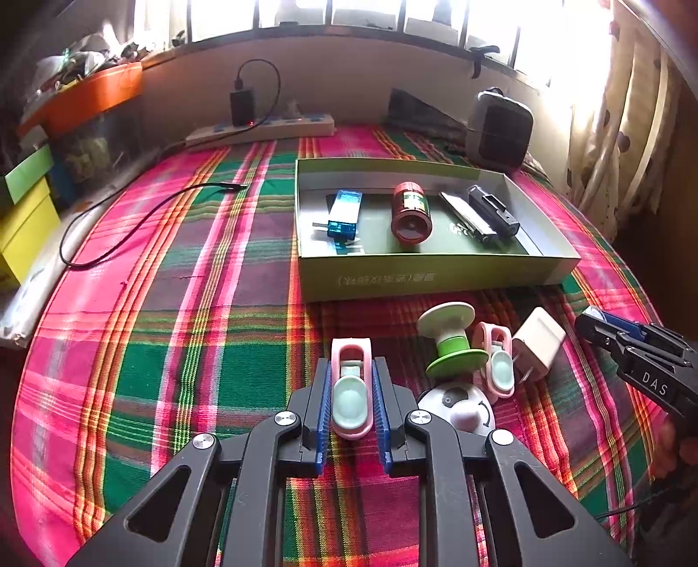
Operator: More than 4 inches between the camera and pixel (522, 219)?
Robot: Yes
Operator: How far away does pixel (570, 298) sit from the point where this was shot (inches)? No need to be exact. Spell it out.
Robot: Seven inches
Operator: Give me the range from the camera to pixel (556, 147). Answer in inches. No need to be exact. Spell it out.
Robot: Twenty inches
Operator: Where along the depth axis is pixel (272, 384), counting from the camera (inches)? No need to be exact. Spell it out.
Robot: Five inches
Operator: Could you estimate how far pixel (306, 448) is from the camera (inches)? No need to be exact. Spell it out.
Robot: Three inches
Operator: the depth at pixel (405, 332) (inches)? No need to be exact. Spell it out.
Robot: Six inches
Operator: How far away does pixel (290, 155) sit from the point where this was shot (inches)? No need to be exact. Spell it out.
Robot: Thirteen inches
